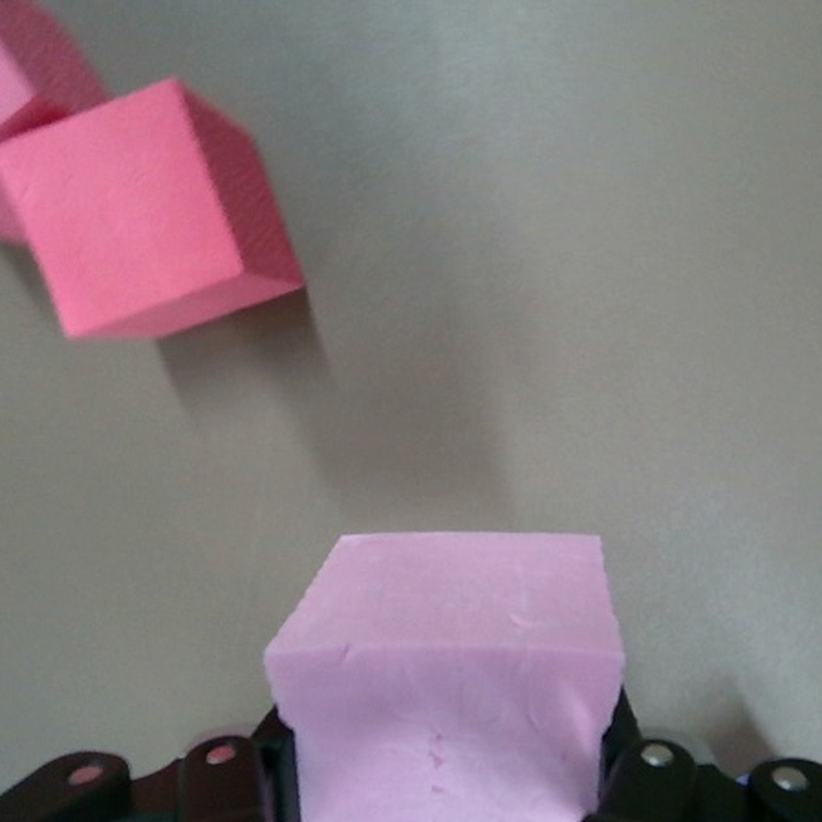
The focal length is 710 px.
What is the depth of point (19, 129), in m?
0.216
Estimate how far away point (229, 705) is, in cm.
30.2
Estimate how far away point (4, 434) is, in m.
0.287
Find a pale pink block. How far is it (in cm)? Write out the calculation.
Position in the image: (445, 667)
Endpoints: (279, 705), (614, 705)
Apparent span = 614 - 279 = 335 px
Real span ≈ 5.7 cm
Distance = focal length · real span / apparent span = 710 · 5.7 / 335 = 12.1 cm
